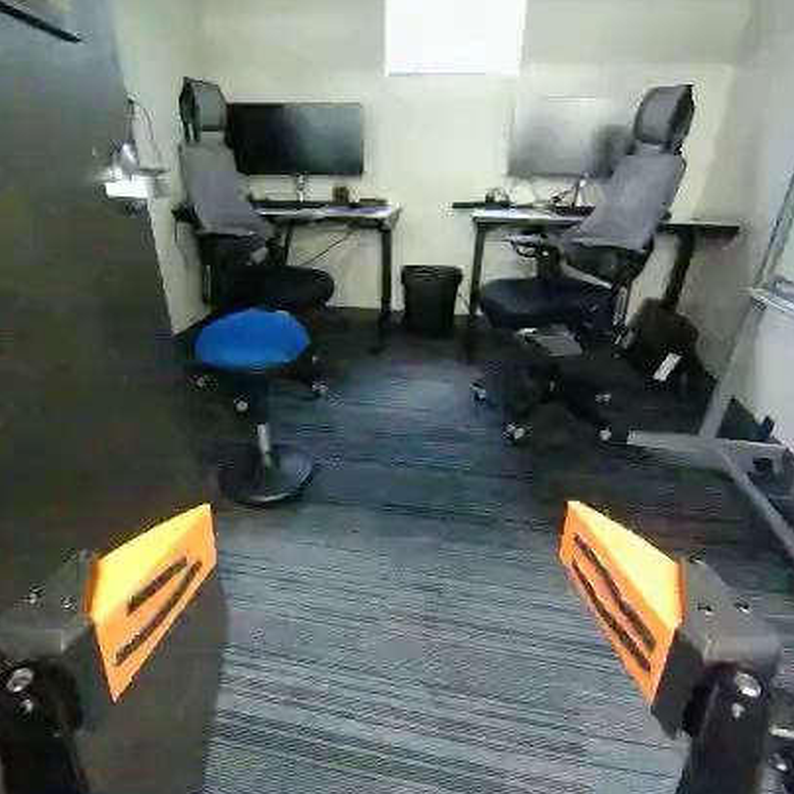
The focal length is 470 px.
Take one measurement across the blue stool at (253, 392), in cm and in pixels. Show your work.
Real size ≈ 60.8 cm
Edge pixels: (251, 309), (257, 503)
Size in pixels = √((257 − 251)² + (503 − 309)²) = 194 px
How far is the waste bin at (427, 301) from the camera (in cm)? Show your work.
Real size ≈ 30.5 cm
Edge pixels: (405, 301), (454, 301)
Size in pixels = 454 − 405 = 49 px
Depth = focal length × real size ÷ size in pixels = 470 × 30.5 ÷ 49 = 292.6 cm
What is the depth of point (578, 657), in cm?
108.5
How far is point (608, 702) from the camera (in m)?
0.995
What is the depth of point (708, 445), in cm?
174.1
